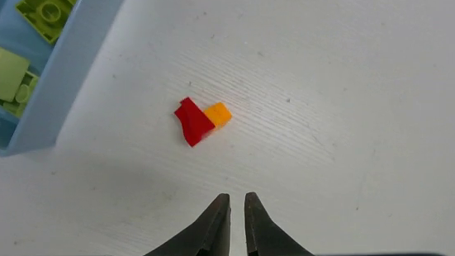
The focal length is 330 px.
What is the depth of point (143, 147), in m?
0.269
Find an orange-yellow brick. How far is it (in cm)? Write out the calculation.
Position in the image: (217, 112)
Edge pixels: (211, 105), (225, 123)
Span in the image = sqrt((225 - 211)^2 + (123 - 105)^2) = 23 px
True span ≈ 1.8 cm
Depth = focal length * true span / span in the image = 330 * 1.8 / 23 = 25.8 cm
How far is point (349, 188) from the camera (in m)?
0.311
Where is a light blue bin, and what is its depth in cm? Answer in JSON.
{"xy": [63, 64], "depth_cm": 20.2}
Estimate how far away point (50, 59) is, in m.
0.185
